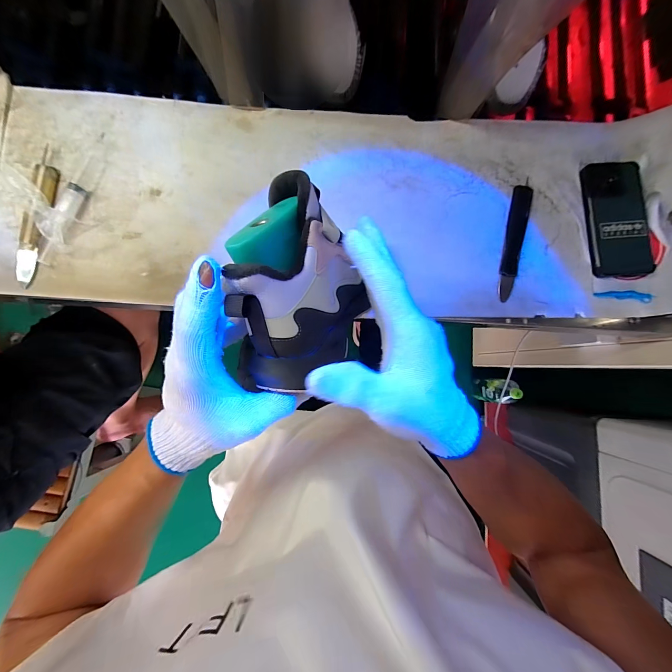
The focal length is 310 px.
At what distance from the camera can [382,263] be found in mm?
228

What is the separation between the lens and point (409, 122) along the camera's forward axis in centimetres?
45.5

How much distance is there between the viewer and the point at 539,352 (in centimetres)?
68.8

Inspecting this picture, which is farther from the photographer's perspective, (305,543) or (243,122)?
(243,122)

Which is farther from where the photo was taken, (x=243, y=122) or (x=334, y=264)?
(x=243, y=122)

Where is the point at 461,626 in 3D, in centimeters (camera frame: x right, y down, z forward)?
(8.4, 19.4, 20.5)

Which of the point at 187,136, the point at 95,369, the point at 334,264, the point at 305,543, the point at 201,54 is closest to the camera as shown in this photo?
the point at 334,264

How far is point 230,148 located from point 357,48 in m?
0.239

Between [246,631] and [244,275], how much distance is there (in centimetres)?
26.7

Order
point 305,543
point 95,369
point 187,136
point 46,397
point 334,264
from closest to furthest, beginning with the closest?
point 334,264 → point 305,543 → point 187,136 → point 46,397 → point 95,369

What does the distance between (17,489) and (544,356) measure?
3.370 feet

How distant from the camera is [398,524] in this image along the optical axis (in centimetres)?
29.9

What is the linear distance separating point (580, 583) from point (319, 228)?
0.374m

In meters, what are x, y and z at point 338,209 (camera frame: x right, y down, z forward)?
(0.003, -0.179, 0.436)

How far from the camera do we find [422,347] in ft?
0.738

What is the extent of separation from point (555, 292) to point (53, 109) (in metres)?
0.764

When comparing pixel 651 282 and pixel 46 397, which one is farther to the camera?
pixel 46 397

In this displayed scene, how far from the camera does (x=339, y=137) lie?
45.3 centimetres

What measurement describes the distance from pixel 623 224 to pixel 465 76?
0.980 ft

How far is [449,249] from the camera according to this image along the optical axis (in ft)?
1.467

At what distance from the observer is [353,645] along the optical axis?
0.625ft

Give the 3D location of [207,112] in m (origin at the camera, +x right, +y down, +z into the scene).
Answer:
(-0.186, -0.324, 0.445)

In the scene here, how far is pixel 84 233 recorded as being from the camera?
0.420m
